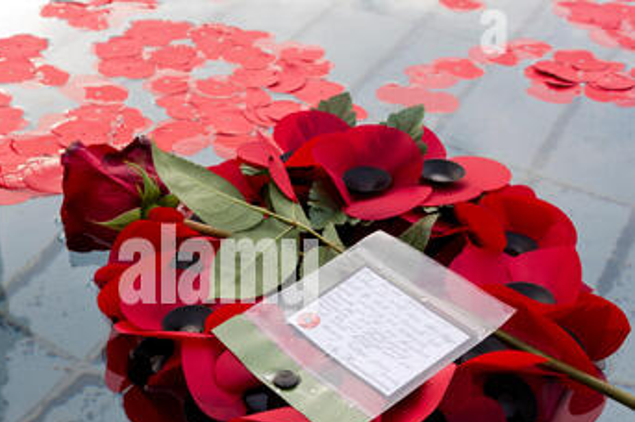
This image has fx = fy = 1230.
How much does the handwritten note measure along its longest side in meters? A rough figure will do. Tell me briefly. -> The overall length of the handwritten note works out to 0.12 metres.
Teleop here, how wide is the handwritten note so I can set the jaws in meters? A rough figure will do. Tell me briefly. -> The real-world width of the handwritten note is close to 0.07 metres.
How much is the distance from the handwritten note at (378, 332) to the red poppy flower at (526, 273) in meters? A rough figure will do. Tell me briefly. -> Straight-line distance, the handwritten note at (378, 332) to the red poppy flower at (526, 273): 0.14 metres.
